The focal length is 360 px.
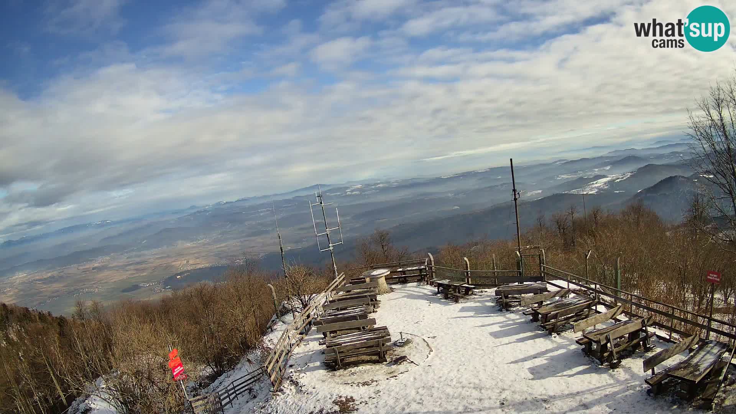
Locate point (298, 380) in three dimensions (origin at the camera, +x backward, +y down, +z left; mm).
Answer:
(-13016, 6245, 2505)

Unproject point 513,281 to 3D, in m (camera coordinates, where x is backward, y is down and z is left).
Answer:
(-20.19, 4.16, -8.14)

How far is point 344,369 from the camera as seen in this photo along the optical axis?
13312 millimetres

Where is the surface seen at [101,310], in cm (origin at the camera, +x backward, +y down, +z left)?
(-6925, 1979, 5099)

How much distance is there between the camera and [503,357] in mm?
12258

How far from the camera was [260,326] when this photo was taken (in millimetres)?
37938

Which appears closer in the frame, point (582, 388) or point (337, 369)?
point (582, 388)

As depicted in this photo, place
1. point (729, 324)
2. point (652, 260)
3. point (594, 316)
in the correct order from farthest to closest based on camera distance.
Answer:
point (652, 260) > point (594, 316) > point (729, 324)

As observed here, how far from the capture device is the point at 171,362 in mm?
12438

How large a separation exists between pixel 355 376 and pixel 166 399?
9642 millimetres

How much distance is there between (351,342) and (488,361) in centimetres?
501

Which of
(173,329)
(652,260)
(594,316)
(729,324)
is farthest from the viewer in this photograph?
(173,329)

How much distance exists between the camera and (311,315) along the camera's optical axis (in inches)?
768

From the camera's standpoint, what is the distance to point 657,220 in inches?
2502

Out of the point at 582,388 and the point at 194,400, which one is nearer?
the point at 582,388

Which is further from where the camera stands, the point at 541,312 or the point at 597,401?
the point at 541,312

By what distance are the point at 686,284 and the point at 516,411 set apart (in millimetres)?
21454

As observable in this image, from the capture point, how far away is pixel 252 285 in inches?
1828

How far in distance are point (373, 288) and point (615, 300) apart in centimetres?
1176

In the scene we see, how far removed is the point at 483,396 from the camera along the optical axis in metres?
10.1

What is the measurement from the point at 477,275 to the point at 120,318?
37345 millimetres

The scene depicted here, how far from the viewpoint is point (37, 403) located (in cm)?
3684

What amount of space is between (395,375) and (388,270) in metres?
11.7
